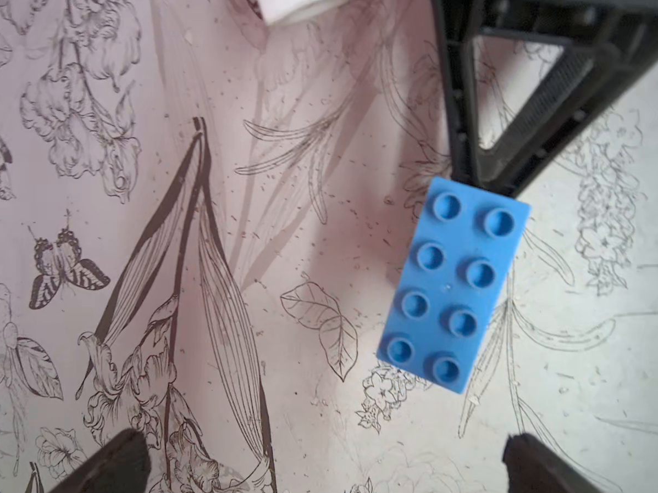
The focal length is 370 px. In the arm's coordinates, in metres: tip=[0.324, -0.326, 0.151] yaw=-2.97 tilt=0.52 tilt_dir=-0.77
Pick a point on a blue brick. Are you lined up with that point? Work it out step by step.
Blue brick: at (452, 286)
Spot straight below the gripper: (401, 319)
Gap right in the image ≈ 0.029 m
Gap up in the image ≈ 0.037 m
Image right, in the arm's axes = (cos(yaw), sin(yaw)) = (cos(-2.97), sin(-2.97)) = (-0.985, -0.171)
Image up, in the arm's axes = (-sin(yaw), cos(yaw)) = (0.171, -0.985)
Move = gap right * image right + gap up * image up = 0.029 * (-0.985, -0.171) + 0.037 * (0.171, -0.985) = (-0.022, -0.041) m
New position = tip + move = (0.324, -0.326) + (-0.022, -0.041) = (0.302, -0.367) m
Distance to move = sqrt((-0.022)^2 + (-0.041)^2) = 0.047 m
Lined up (within 0.02 m)? 0.047 >= 0.02, so no
